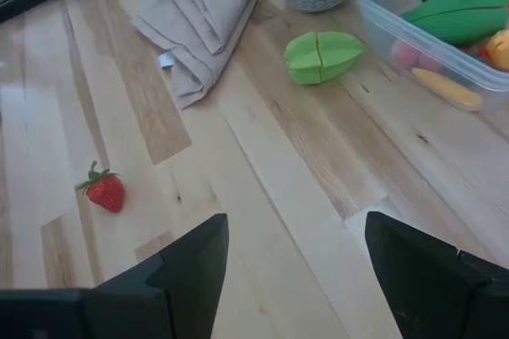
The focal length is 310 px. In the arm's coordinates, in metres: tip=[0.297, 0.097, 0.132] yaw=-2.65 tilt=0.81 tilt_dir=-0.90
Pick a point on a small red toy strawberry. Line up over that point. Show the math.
Small red toy strawberry: pixel (103, 188)
Spot straight below the gripper: (316, 273)
Error right in the picture: about -0.193 m
Error up in the picture: about 0.076 m
Picture right, in the arm's axes = (cos(yaw), sin(yaw)) = (cos(-2.65), sin(-2.65)) = (-0.882, -0.472)
Picture up, in the arm's axes = (-sin(yaw), cos(yaw)) = (0.472, -0.882)
Move = error right * picture right + error up * picture up = -0.193 * (-0.882, -0.472) + 0.076 * (0.472, -0.882) = (0.206, 0.024) m
Target = tip + move = (0.297, 0.097) + (0.206, 0.024) = (0.503, 0.121) m
Length of the move = sqrt(0.206^2 + 0.024^2) = 0.207 m
Already lined up (within 0.02 m)? 0.207 >= 0.02, so no
